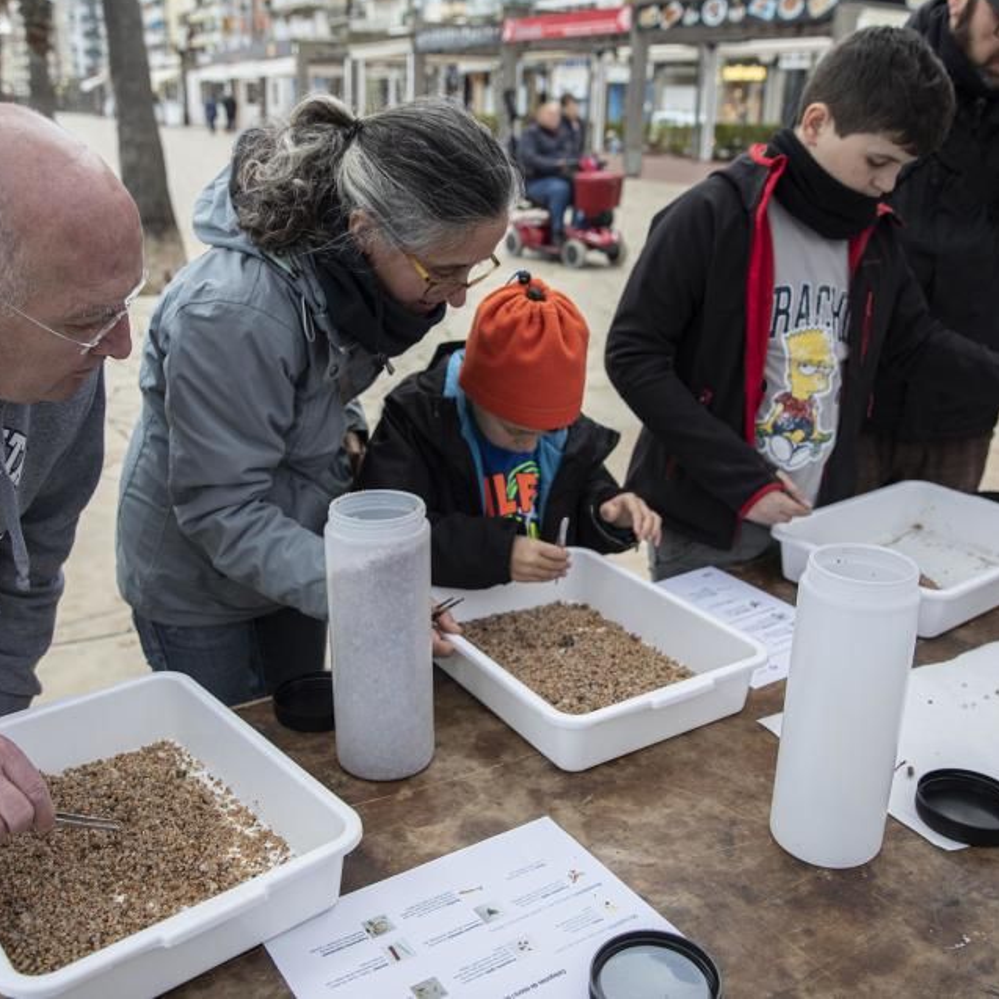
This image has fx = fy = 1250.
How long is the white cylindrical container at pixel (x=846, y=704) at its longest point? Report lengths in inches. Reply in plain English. around 9.8 inches
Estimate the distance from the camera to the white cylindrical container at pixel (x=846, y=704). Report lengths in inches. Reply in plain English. Its depth is about 38.0 inches.
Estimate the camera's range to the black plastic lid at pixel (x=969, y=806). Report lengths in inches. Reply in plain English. Looks like 43.6 inches.
